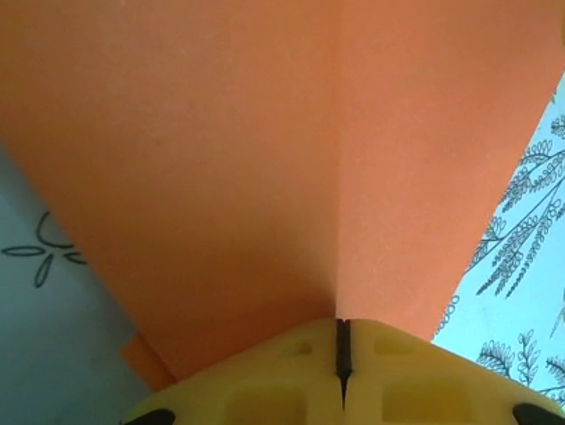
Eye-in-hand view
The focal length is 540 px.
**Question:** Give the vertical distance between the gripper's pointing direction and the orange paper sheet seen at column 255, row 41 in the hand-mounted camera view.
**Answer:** 5.3 centimetres up

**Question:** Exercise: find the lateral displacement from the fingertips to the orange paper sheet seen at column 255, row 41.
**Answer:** 1.2 centimetres left

